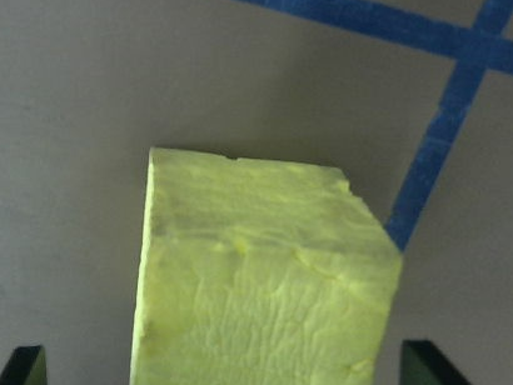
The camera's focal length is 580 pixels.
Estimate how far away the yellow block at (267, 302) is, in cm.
13.5
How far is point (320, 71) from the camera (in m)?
0.176
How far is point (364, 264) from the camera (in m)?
0.132
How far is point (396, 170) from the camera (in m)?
0.187
